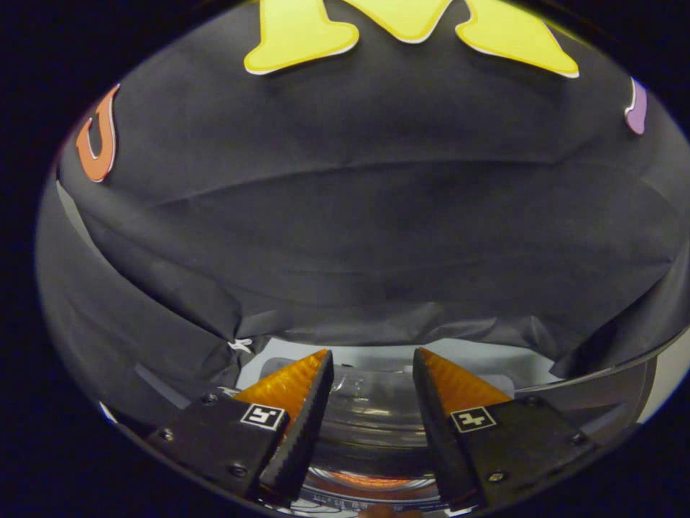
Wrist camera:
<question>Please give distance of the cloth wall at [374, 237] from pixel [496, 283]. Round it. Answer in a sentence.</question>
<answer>Pixel [496, 283] lies at a distance from the cloth wall at [374, 237] of about 41 cm.</answer>
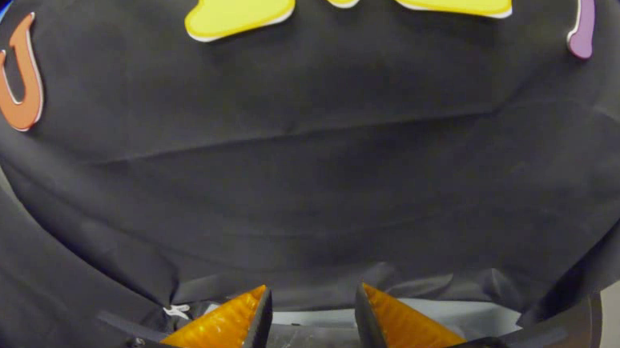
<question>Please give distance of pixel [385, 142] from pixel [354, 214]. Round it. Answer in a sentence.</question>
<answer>Pixel [354, 214] lies at a distance from pixel [385, 142] of about 21 cm.</answer>
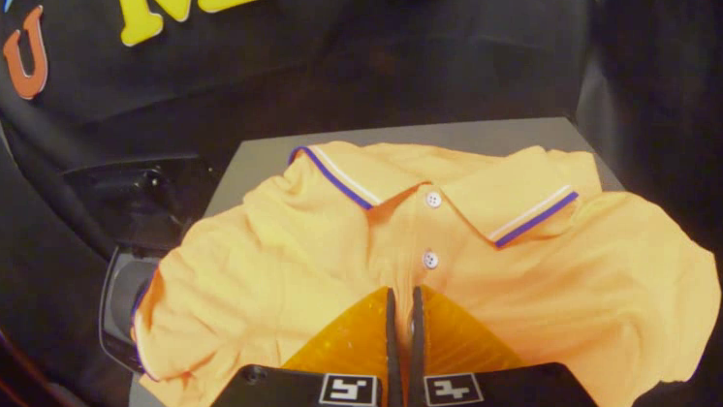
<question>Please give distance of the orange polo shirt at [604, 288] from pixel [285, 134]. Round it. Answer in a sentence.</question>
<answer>Pixel [285, 134] lies at a distance from the orange polo shirt at [604, 288] of about 70 cm.</answer>
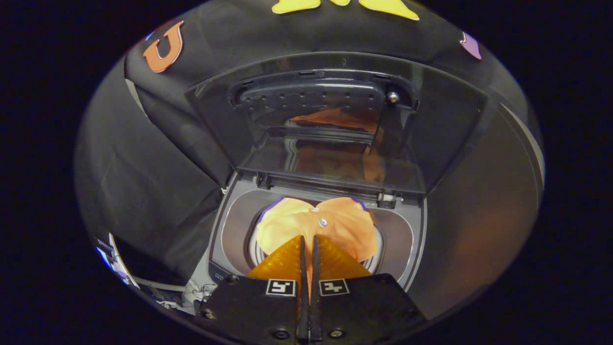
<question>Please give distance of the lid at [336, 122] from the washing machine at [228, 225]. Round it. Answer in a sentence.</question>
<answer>The washing machine at [228, 225] lies at a distance from the lid at [336, 122] of about 27 cm.</answer>
